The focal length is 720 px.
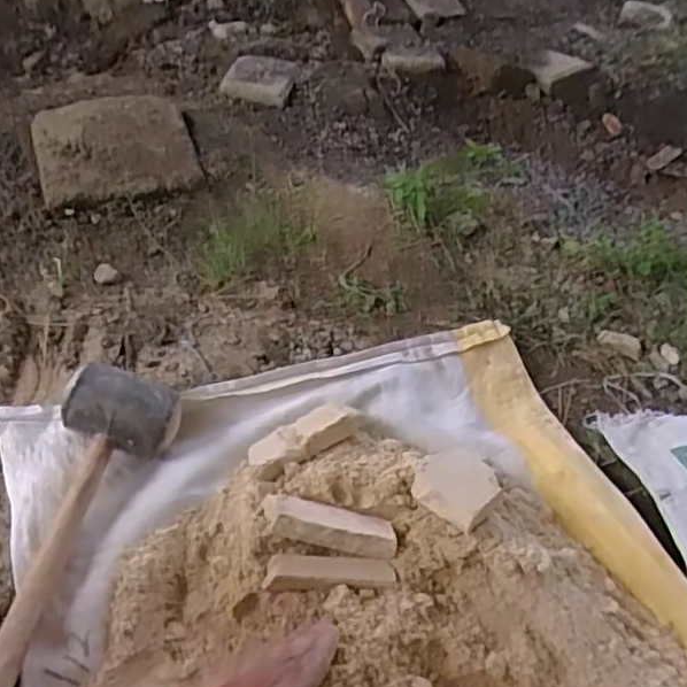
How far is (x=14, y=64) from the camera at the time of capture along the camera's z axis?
1565 millimetres

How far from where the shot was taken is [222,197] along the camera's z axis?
3.025 ft

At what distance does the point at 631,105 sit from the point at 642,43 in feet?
0.728

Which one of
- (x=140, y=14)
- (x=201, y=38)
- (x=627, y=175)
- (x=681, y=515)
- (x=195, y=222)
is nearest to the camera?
(x=681, y=515)

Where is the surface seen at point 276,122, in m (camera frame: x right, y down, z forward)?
(-0.100, -0.323, 1.053)

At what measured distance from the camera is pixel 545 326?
88.2 cm

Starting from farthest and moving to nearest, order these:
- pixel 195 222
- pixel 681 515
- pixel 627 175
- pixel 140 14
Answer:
pixel 140 14 → pixel 627 175 → pixel 195 222 → pixel 681 515

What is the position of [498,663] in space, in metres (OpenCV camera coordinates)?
(0.115, 0.240, 0.542)

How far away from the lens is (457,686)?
1.798 ft

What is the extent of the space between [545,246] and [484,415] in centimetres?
33.2

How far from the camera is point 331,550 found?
0.572 meters

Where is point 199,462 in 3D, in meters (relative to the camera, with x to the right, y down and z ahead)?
(-0.133, 0.109, 0.650)

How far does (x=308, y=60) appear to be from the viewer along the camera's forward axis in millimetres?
1208

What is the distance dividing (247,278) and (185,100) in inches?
16.69

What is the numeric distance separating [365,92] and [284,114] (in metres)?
0.149

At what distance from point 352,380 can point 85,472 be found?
27.6 centimetres

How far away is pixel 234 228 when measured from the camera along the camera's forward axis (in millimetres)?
892

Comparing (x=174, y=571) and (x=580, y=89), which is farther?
(x=580, y=89)

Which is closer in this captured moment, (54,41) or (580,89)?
(580,89)

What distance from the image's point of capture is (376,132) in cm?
110.9

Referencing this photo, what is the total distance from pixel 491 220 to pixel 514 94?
1.368 ft

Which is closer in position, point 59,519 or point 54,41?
point 59,519

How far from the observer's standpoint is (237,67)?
45.21 inches
